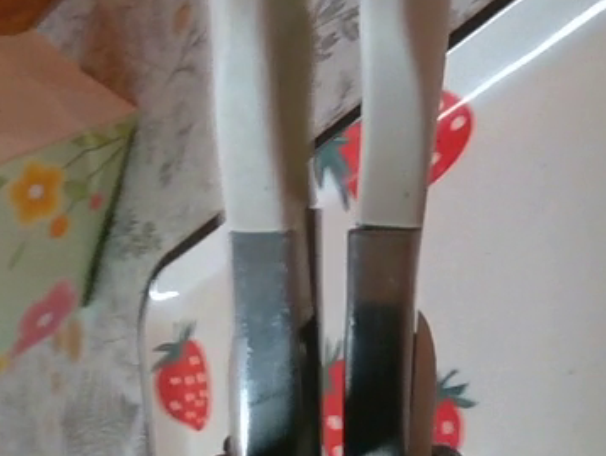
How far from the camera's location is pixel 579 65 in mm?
203

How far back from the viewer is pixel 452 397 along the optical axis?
0.754ft

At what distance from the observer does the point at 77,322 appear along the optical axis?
1.770 feet

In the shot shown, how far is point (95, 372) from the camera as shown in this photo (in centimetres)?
50.2

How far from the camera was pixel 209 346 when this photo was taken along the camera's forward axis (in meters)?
0.364

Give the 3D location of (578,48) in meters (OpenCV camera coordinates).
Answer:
(0.085, -0.055, 0.204)

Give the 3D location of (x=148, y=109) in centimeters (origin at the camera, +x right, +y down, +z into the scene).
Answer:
(-10.8, -8.2, 46.6)

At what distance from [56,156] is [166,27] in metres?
0.118

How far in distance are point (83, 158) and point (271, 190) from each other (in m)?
0.383

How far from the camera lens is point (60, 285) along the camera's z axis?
47.1 cm

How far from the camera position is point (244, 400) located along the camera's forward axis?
7.7 centimetres

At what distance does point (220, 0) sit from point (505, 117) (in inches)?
6.77

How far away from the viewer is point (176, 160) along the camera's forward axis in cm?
42.4

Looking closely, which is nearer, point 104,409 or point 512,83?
point 512,83

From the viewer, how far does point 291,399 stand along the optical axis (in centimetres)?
7.6

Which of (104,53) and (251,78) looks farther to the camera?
(104,53)

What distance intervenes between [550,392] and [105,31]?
1.535 ft

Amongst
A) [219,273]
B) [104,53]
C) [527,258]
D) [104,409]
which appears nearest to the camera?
[527,258]

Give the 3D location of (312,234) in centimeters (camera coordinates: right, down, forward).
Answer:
(0.1, 0.1, 7.7)

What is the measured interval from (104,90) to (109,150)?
1.79 inches

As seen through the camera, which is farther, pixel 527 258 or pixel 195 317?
pixel 195 317

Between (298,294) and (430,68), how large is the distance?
0.094 ft

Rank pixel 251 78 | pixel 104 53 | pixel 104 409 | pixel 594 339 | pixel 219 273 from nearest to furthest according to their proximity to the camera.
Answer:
pixel 251 78 < pixel 594 339 < pixel 219 273 < pixel 104 409 < pixel 104 53
